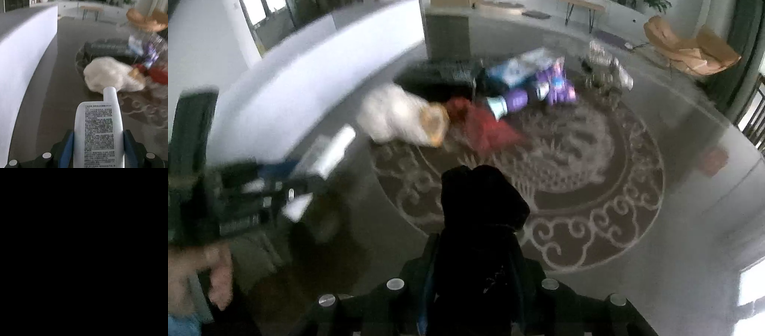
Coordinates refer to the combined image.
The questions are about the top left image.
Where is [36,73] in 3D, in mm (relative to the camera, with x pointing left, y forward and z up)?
(97, 228, 24)

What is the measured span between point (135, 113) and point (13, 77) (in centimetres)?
18.5

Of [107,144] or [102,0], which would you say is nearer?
[107,144]

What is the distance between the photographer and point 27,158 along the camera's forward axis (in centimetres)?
11.6

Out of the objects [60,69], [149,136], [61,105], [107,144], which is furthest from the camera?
[60,69]

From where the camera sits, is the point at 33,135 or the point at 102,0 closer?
the point at 33,135

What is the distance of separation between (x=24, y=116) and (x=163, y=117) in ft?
0.732

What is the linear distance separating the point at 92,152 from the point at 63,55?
0.749 ft

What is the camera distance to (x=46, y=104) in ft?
0.580

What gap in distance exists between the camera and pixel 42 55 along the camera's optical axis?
10.84 inches

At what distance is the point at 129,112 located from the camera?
164mm

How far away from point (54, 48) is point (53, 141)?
0.232 metres

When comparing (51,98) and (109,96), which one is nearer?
(109,96)

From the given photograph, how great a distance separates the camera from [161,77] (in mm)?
217

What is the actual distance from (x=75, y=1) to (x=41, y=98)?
2.791 m

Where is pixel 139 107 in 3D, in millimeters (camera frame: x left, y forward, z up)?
(-89, 173, -36)

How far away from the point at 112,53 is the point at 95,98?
10.7cm

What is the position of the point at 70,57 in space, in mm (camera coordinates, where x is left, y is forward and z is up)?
(31, 270, 62)

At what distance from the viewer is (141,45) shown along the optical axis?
30.6cm

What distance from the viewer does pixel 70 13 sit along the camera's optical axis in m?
2.404

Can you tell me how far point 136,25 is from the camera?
64.76 inches

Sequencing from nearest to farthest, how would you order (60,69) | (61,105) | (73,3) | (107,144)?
(107,144) → (61,105) → (60,69) → (73,3)

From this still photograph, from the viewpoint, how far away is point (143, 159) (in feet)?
0.197
